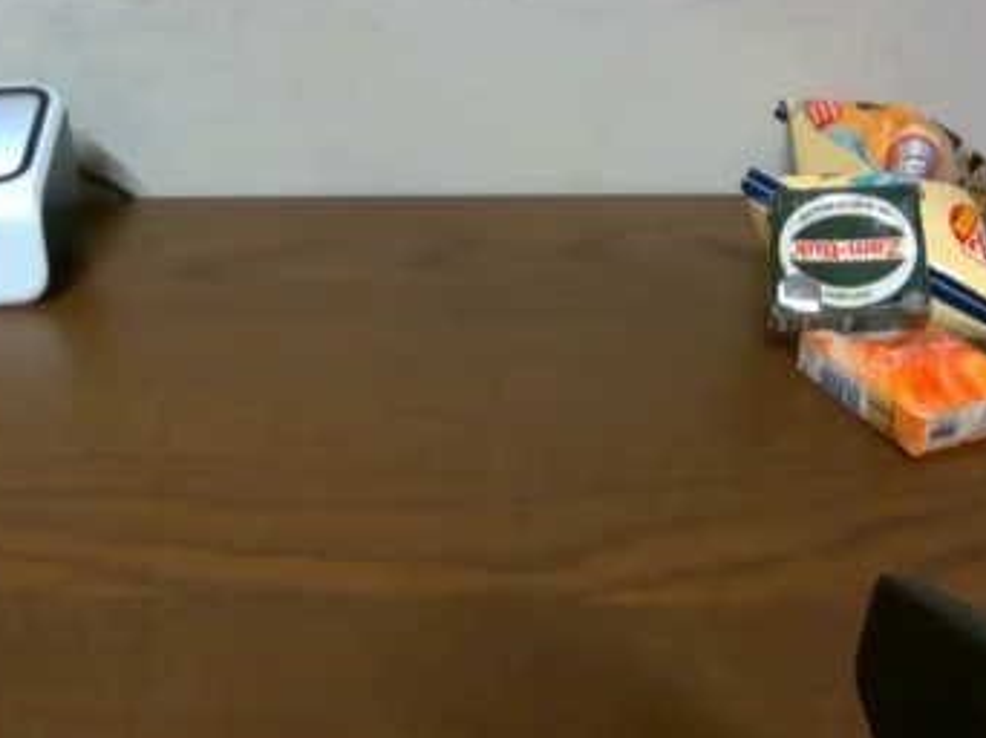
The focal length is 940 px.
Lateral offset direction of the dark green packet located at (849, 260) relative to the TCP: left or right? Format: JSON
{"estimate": "right"}

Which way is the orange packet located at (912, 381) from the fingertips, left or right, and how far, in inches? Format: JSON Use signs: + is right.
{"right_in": 8.7}

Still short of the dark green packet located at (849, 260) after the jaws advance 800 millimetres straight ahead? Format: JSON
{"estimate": false}

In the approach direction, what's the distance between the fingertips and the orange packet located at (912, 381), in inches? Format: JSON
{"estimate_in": 10.5}

